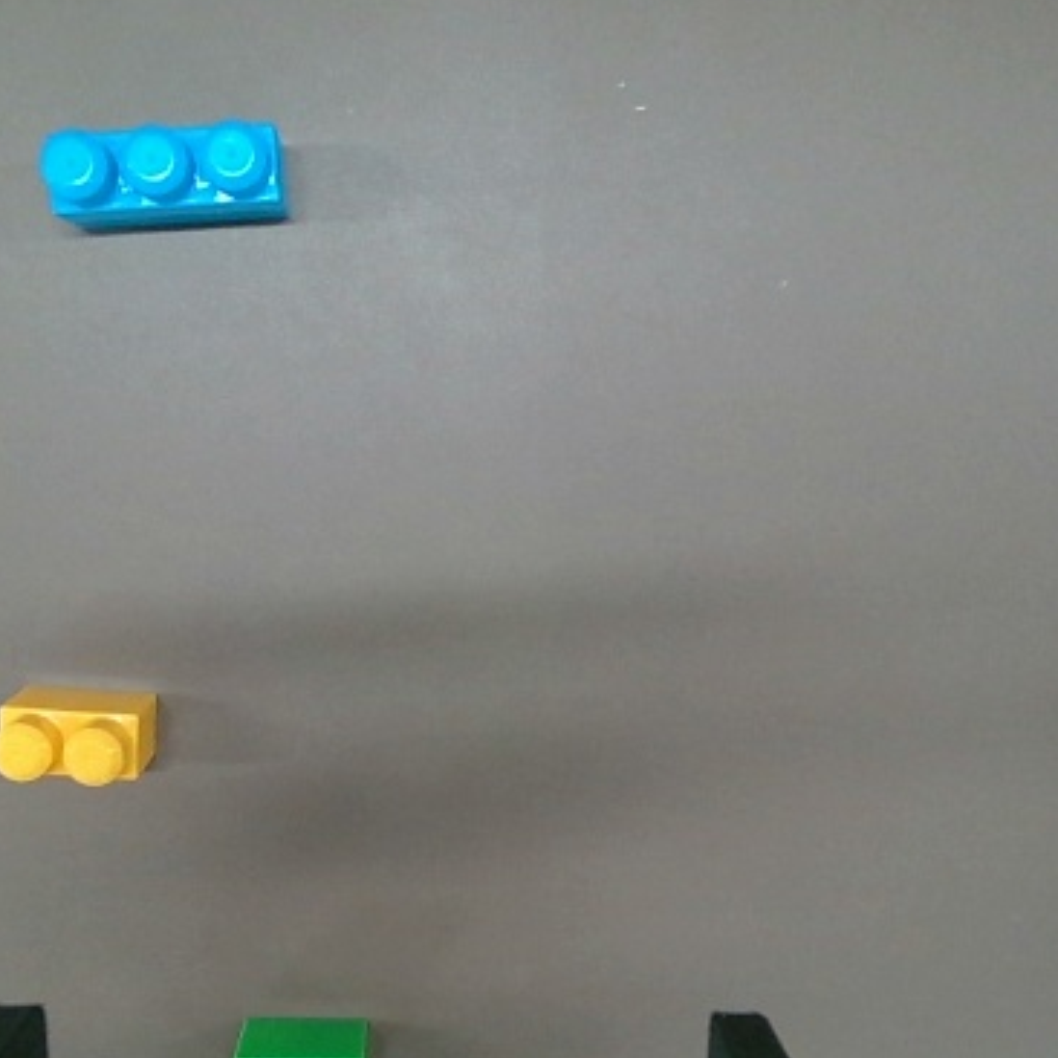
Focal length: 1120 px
| length of the block near x=218, y=174 | 9.4 centimeters |
| the block near x=218, y=174 depth (from camera) | 45.0 centimeters |
| the block near x=218, y=174 grip opening | 4.1 centimeters |
